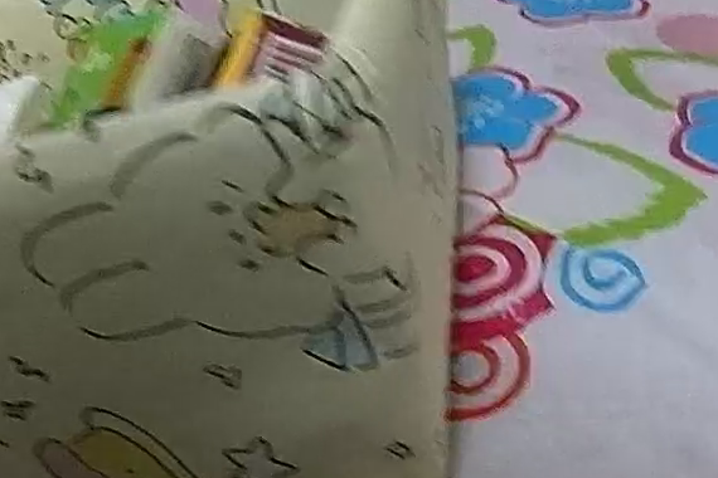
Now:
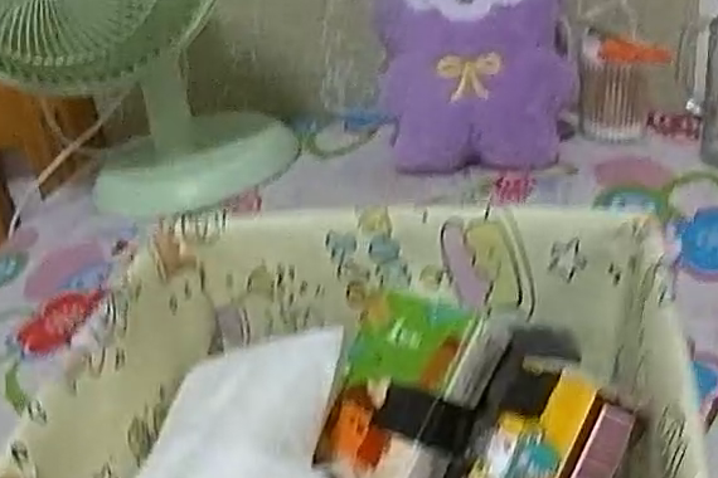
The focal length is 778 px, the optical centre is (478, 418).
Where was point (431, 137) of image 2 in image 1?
out of view
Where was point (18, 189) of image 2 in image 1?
out of view
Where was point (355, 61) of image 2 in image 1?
out of view
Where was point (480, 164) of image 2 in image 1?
out of view
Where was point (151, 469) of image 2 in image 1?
out of view
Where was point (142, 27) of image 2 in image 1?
out of view
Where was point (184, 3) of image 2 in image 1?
out of view
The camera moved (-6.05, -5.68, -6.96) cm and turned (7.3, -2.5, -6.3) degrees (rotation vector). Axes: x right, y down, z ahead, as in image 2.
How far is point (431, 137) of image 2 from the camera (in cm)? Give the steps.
Same point in image 1: out of view, so can't triangulate
Estimated depth: about 51.5 cm
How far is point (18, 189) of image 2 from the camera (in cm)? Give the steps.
Same point in image 1: out of view, so can't triangulate
Estimated depth: about 70.2 cm
